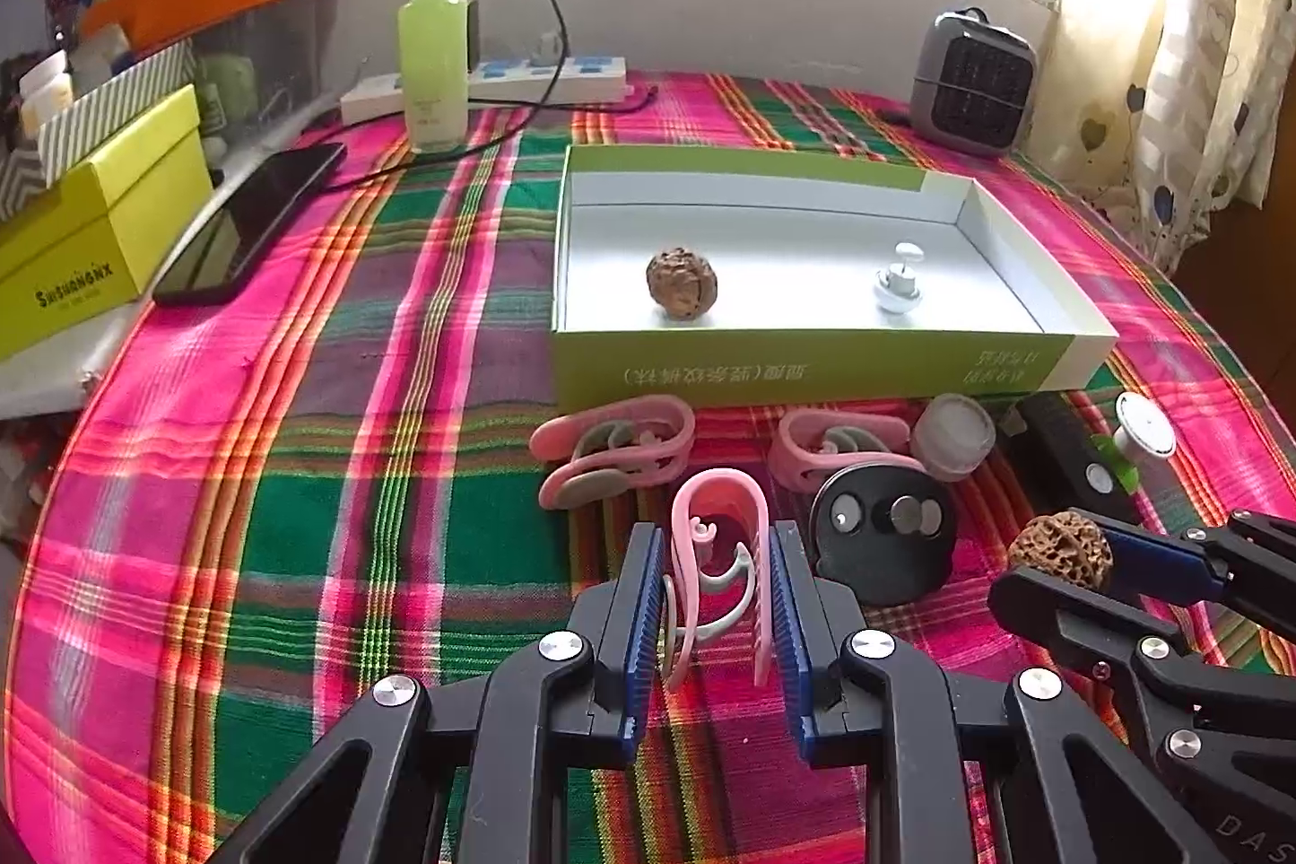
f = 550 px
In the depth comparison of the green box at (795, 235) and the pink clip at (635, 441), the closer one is the pink clip.
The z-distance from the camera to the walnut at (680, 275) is 200 mm.
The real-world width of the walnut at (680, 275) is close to 29 mm.
